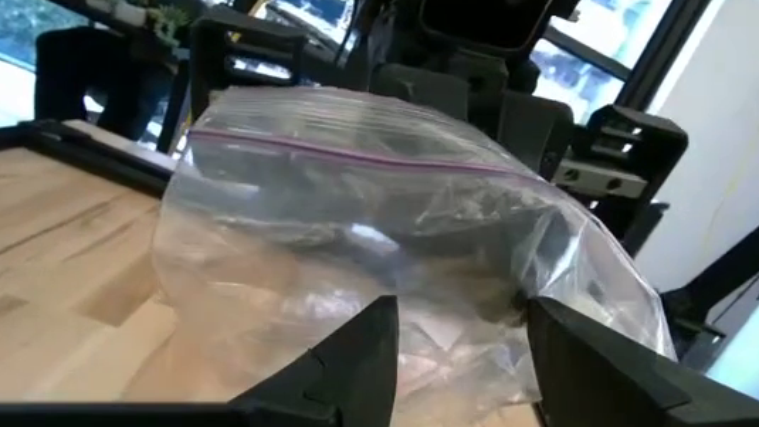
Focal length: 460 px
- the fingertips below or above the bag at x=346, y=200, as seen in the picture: below
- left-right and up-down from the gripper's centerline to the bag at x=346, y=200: left by 2.6 centimetres, up by 2.6 centimetres
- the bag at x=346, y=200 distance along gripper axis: 1.2 centimetres
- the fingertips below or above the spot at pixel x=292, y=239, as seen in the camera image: below
